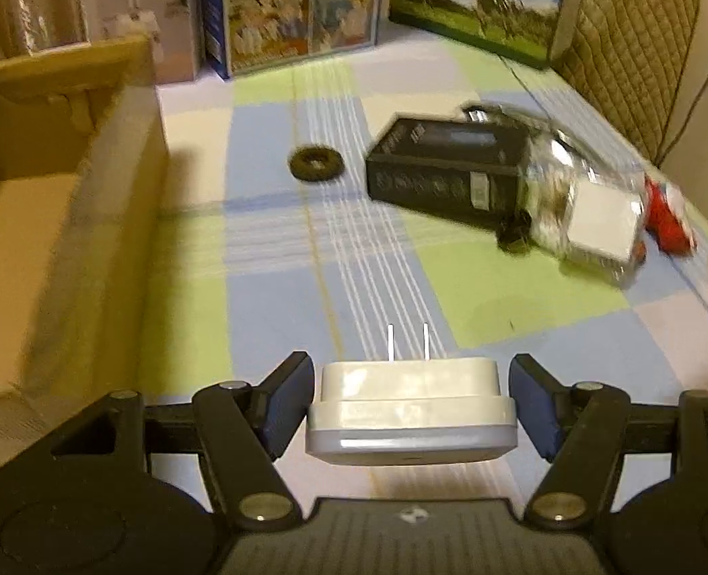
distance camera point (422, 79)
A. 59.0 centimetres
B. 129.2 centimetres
A.

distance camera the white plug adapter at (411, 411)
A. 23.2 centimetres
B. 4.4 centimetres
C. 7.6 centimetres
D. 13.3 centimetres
D.

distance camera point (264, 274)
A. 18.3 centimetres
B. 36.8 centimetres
B.

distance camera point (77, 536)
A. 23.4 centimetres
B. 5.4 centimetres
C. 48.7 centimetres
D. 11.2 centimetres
B.

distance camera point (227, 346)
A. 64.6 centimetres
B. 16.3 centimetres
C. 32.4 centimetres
C.

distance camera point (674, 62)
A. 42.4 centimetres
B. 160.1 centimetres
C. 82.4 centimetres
C.

